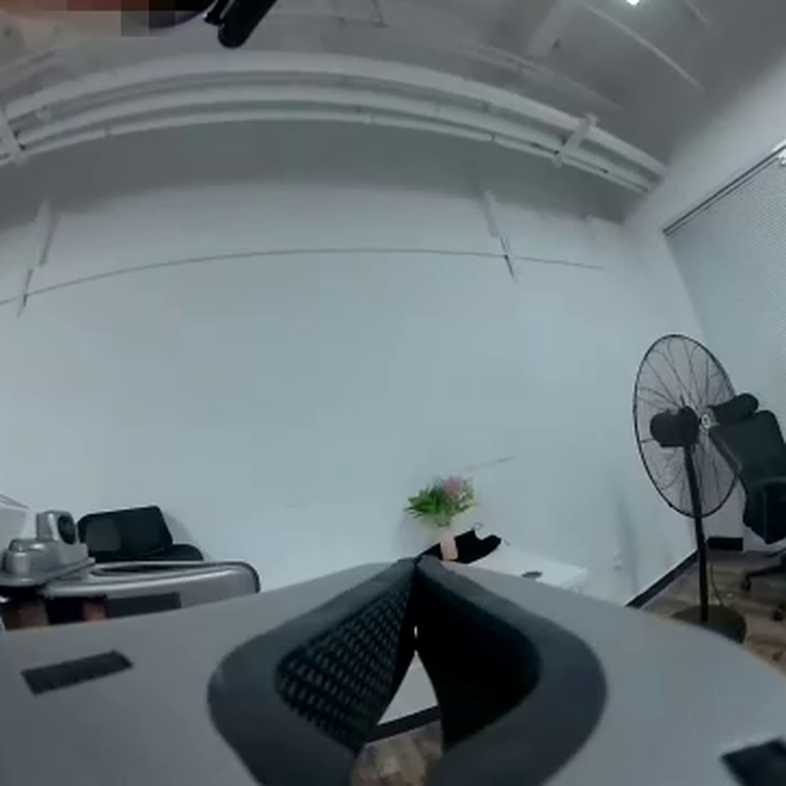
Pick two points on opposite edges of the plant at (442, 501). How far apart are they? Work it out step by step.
Real size: about 21.9 cm
Endpoints: (420, 518), (469, 483)
Size in pixels = sqrt((469 - 420)^2 + (518 - 483)^2) = 60 px
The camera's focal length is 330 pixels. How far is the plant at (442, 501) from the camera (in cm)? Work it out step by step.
Distance = focal length * real size / size in pixels = 330 * 21.9 / 60 = 120.4 cm
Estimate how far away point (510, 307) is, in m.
1.608
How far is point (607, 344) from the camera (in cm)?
179.0
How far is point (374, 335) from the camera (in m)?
1.336
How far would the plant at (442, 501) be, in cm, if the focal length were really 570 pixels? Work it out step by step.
Distance = focal length * real size / size in pixels = 570 * 21.9 / 60 = 208.1 cm
